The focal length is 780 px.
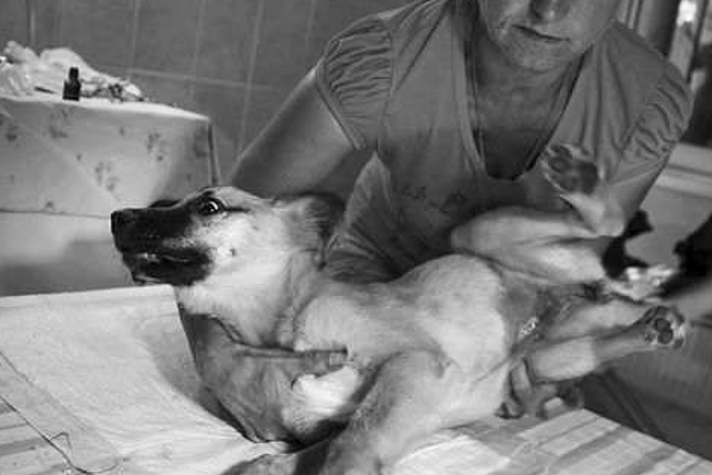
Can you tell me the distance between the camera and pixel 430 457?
1.17 metres

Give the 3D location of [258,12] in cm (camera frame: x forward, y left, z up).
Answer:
(373, 46, 106)

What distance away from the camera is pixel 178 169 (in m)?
2.94

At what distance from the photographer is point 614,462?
4.28ft

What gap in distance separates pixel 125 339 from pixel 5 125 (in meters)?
1.36

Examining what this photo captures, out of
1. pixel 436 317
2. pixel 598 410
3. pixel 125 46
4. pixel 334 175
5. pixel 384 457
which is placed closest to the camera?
pixel 384 457

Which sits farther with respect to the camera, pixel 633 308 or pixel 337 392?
pixel 633 308

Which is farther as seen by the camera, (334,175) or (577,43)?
(334,175)

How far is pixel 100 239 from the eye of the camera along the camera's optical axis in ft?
9.01

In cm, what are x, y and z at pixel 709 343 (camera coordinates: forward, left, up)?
(310, -139, -42)

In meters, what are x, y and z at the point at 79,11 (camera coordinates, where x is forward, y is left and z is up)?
(3.13, 1.10, 0.90)

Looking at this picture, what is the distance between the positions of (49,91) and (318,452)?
6.93 ft

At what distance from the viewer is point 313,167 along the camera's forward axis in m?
1.47

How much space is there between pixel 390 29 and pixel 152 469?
2.91ft

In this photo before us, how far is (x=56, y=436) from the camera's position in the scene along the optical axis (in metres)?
1.03

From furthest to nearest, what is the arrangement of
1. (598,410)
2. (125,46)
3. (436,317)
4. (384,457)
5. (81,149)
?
(125,46), (81,149), (598,410), (436,317), (384,457)

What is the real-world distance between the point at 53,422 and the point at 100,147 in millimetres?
1794

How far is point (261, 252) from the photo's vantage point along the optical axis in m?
1.29

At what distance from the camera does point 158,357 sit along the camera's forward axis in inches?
53.7

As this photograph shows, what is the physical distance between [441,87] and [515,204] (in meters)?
0.26

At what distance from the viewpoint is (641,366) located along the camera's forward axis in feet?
10.9

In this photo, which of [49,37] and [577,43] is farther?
[49,37]

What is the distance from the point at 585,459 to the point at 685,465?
195 millimetres
